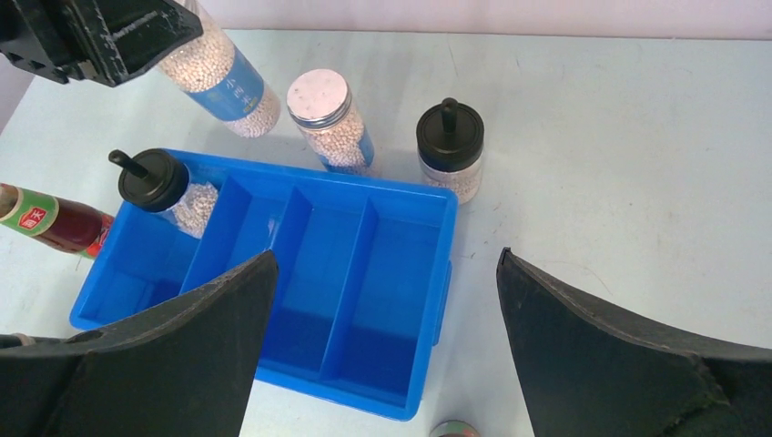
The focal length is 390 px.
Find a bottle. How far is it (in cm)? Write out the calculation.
Location: (57, 220)
Edges: (43, 242), (58, 198)
Size in the image = √((58 - 43)² + (242 - 198)²) = 46 px
True size ≈ 4.5 cm
Depth = focal length × true size / size in the image = 390 × 4.5 / 46 = 38.2 cm
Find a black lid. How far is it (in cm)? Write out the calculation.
Location: (449, 129)
Edges: (434, 168), (466, 105)
Size in the image = √((466 - 434)² + (168 - 105)²) = 71 px
True size ≈ 6.5 cm
Depth = focal length × true size / size in the image = 390 × 6.5 / 71 = 35.7 cm
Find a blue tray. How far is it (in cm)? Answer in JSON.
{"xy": [379, 284], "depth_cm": 42.1}
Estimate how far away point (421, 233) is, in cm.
43.2
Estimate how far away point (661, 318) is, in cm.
37.0
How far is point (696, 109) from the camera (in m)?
0.437
